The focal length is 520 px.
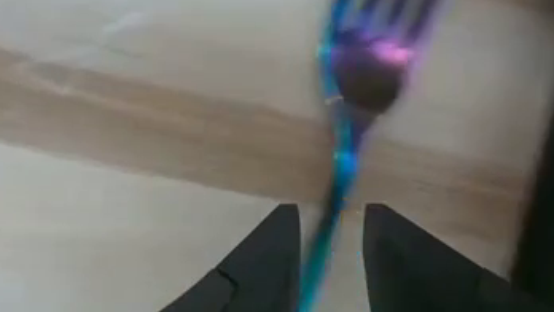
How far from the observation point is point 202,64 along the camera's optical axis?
0.12 meters

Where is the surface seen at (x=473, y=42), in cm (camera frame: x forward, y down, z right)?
(13.0, -2.9, 5.0)

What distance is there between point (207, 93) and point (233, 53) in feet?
0.04

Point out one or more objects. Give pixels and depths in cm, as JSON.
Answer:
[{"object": "shiny bluish fork", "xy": [368, 69], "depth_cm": 12.6}]

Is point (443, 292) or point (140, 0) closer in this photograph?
point (443, 292)

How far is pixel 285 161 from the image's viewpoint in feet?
0.41

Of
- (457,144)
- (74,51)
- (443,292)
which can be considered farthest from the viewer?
(457,144)

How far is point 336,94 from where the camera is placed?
0.13 m

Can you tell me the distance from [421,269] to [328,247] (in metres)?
0.06

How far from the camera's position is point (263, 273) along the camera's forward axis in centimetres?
7.4

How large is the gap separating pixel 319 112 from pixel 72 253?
0.07 m

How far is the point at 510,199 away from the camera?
139mm

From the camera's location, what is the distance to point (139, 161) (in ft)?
0.39

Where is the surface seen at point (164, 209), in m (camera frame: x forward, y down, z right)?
(0.122, 0.012, -0.026)

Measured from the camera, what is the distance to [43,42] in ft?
0.37

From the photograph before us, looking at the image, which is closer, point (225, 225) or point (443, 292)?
point (443, 292)

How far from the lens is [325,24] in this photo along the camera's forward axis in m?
0.12

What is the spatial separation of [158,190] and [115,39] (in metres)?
0.04
